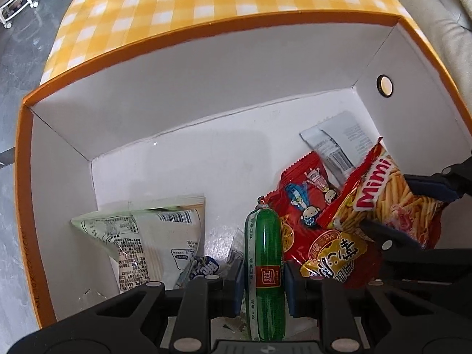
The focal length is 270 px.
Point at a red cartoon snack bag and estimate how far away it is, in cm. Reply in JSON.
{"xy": [329, 254], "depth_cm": 19.9}
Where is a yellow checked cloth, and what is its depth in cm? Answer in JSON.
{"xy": [121, 11], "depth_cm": 26.2}
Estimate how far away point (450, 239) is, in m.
0.195
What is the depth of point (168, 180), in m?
0.222
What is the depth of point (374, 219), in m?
0.175
